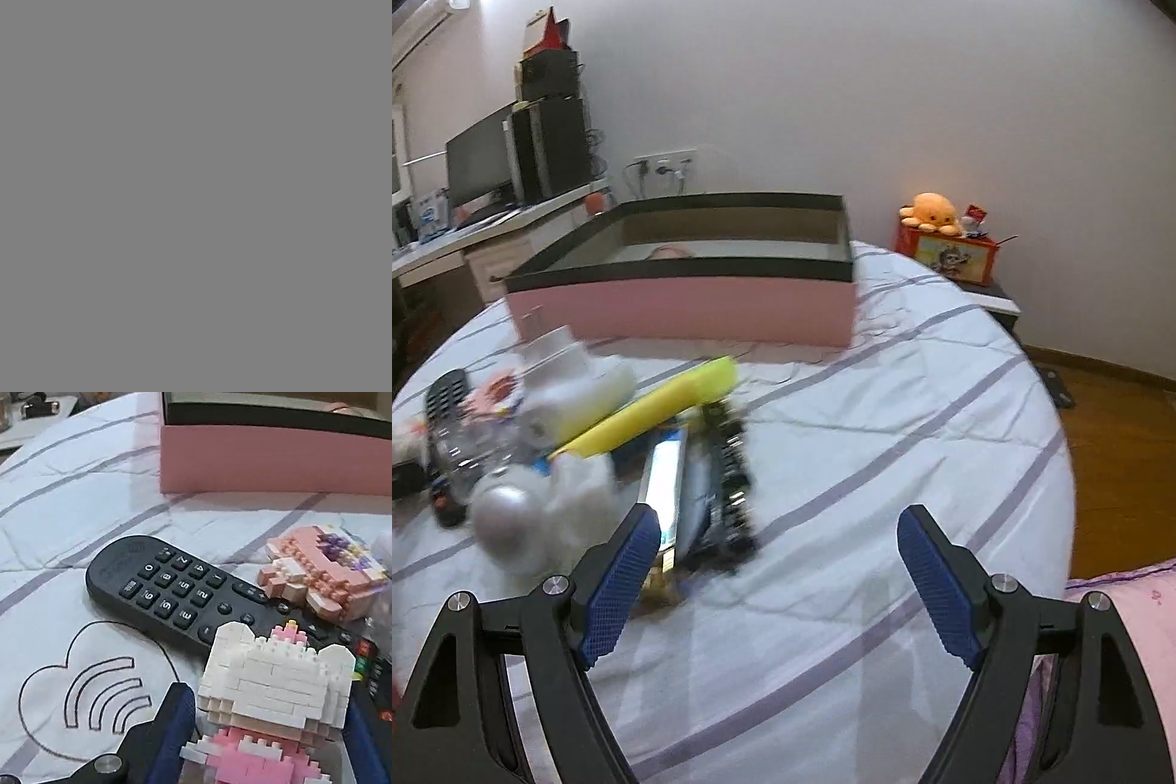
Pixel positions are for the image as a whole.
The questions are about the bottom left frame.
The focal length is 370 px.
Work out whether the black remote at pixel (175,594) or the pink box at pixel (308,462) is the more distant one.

Looks like the pink box.

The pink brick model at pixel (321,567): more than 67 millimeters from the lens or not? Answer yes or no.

yes

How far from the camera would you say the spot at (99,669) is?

Depth: 139 millimeters.

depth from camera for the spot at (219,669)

106 millimeters or so.

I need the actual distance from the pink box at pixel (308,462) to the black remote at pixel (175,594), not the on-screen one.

I'd say 139 millimeters.

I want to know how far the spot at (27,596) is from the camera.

I'd estimate 163 millimeters.

